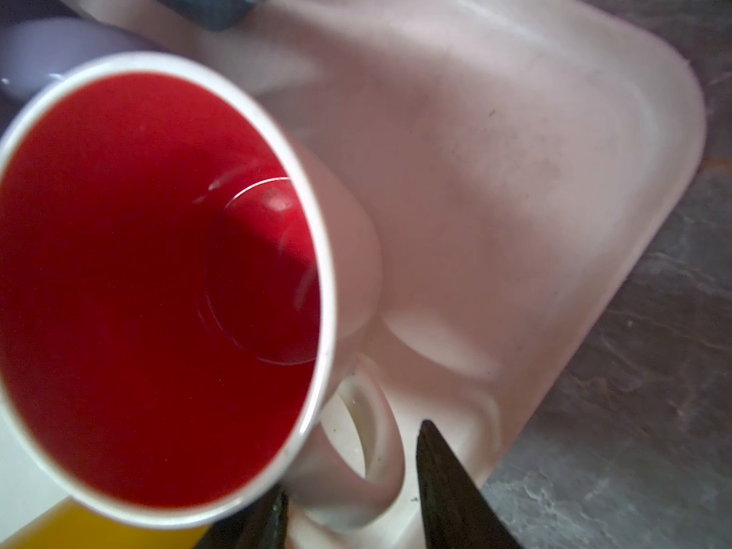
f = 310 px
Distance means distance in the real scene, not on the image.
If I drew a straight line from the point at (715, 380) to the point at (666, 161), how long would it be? 7.6 centimeters.
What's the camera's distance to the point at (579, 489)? 12.7 centimeters.
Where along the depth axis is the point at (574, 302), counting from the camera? 12.0 centimeters.
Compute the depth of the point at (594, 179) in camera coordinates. 11.8 centimeters.
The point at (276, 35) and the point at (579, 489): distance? 21.6 centimeters.
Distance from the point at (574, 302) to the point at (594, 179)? 4.3 centimeters.
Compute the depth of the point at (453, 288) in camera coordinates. 12.7 centimeters.
